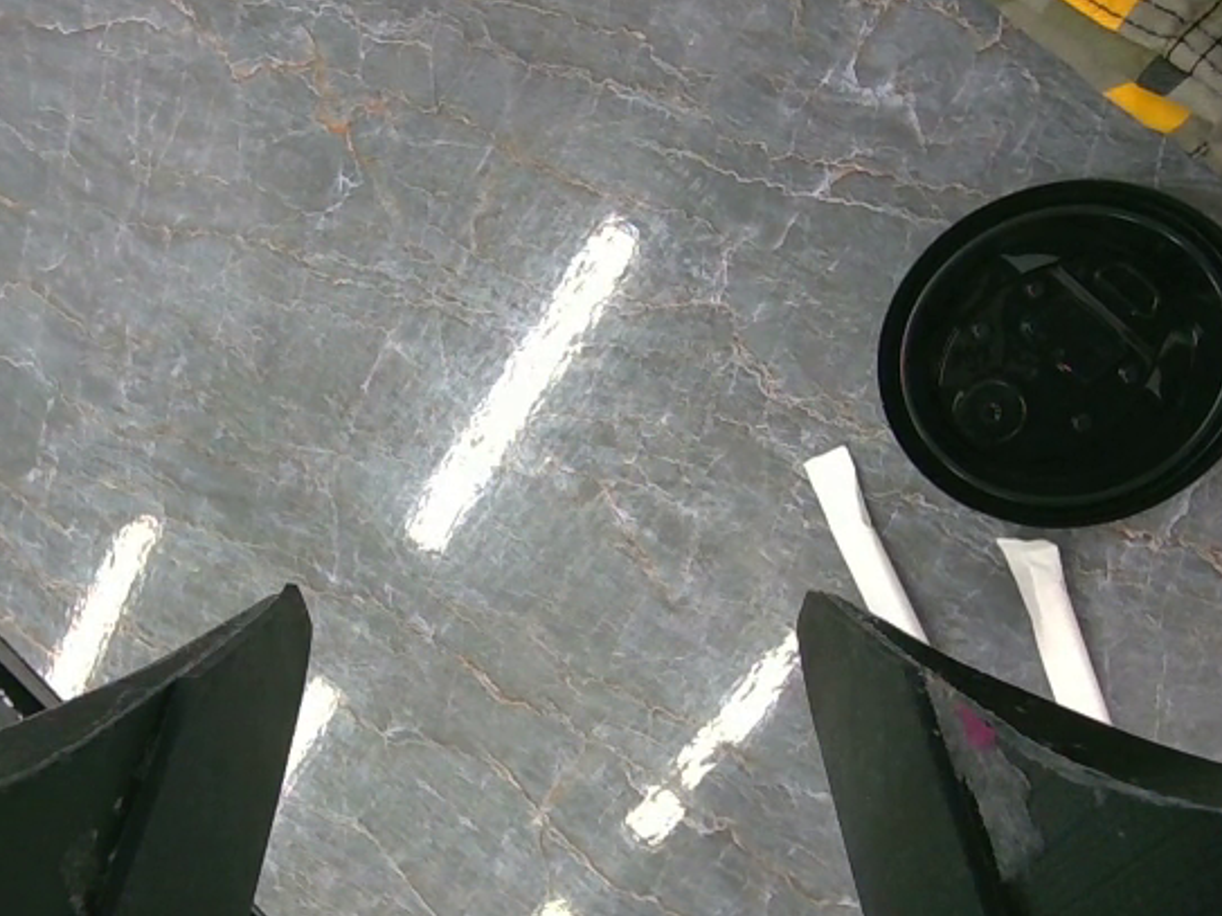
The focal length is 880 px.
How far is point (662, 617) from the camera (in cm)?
30.3
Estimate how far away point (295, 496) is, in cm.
35.1
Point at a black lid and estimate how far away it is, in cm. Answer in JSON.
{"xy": [1074, 352], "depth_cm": 24.1}
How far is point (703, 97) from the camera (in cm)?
27.4
